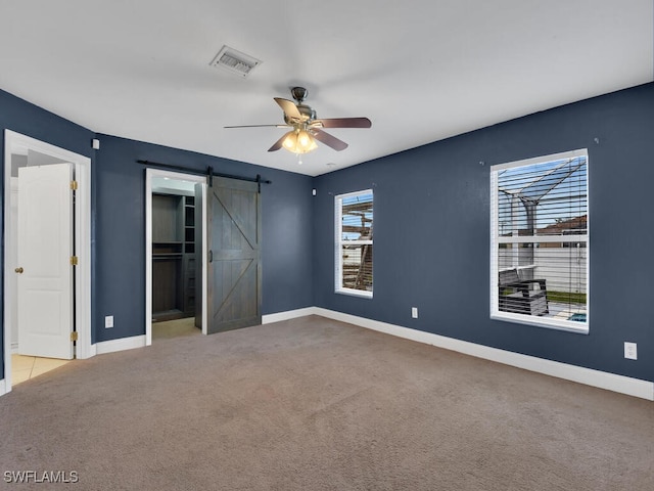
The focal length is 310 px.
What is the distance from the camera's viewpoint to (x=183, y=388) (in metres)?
2.83

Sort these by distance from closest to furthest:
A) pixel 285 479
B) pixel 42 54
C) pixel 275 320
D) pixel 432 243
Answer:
pixel 285 479
pixel 42 54
pixel 432 243
pixel 275 320

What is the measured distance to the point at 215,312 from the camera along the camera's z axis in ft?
15.2

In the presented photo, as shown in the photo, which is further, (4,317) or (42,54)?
(4,317)

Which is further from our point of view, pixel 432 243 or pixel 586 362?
pixel 432 243

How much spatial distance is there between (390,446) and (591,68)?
10.1ft

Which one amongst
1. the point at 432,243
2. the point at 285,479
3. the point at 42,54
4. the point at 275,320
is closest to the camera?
the point at 285,479

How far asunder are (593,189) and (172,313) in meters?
6.14

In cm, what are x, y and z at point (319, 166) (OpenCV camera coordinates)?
(-13, -130, 516)

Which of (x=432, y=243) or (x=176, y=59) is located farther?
(x=432, y=243)

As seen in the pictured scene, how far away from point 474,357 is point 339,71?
3.28 m

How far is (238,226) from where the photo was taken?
4.90 meters

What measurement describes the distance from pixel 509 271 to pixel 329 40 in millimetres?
2991

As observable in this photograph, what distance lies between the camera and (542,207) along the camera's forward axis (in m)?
3.24

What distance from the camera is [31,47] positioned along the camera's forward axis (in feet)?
6.89

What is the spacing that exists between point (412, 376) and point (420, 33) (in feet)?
9.33

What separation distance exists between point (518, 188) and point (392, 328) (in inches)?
95.3

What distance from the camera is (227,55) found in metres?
2.18

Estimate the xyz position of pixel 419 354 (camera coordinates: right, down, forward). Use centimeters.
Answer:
(109, 129, 371)

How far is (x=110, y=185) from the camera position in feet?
12.6

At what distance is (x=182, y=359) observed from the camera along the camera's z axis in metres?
3.57

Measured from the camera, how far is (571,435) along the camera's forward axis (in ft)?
6.88

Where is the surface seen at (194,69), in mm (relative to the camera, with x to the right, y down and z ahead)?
(-995, -1326, 2361)
